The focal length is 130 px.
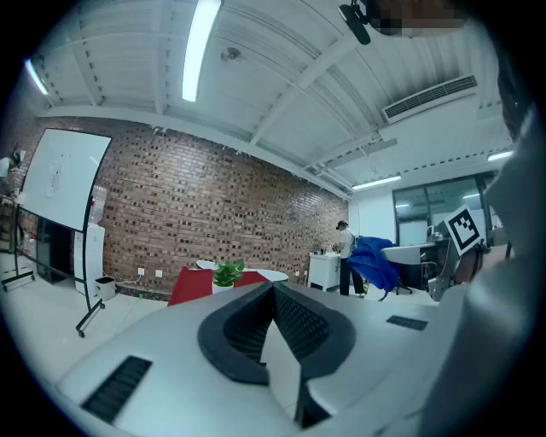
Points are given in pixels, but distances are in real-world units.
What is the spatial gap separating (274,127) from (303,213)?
1907 millimetres

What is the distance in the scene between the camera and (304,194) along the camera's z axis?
3037 millimetres

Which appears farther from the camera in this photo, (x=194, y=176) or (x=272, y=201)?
(x=272, y=201)

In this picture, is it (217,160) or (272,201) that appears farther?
(272,201)

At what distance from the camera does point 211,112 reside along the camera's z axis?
1800 mm

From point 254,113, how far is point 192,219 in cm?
202.6

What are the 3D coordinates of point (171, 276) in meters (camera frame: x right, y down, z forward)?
(-1.429, 0.841, 1.454)

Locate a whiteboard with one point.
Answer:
[55,206]

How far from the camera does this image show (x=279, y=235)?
2.501 meters

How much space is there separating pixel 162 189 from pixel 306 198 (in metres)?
2.845

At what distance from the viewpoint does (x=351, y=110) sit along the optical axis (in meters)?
1.541

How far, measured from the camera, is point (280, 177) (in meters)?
2.678

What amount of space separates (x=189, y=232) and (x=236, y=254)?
2.617ft

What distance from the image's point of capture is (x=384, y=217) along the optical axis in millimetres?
3335

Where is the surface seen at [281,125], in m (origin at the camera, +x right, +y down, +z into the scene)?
(0.156, -1.680, 2.115)

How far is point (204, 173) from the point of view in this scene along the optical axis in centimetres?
185.9

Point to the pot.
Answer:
(220, 289)

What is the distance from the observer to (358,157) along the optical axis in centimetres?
241.6

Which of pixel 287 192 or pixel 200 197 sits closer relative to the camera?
pixel 200 197
